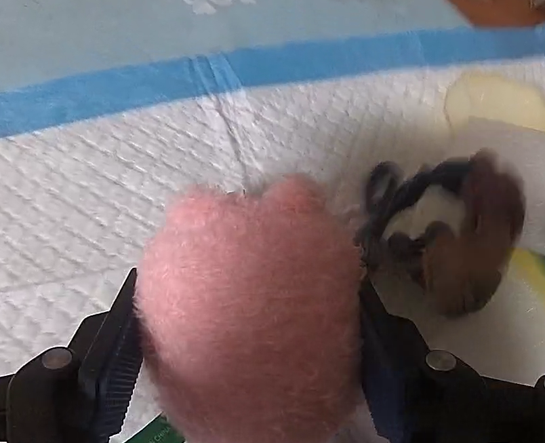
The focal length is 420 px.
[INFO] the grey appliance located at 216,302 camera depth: grey appliance not found
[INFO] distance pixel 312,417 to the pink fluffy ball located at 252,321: 2.7cm
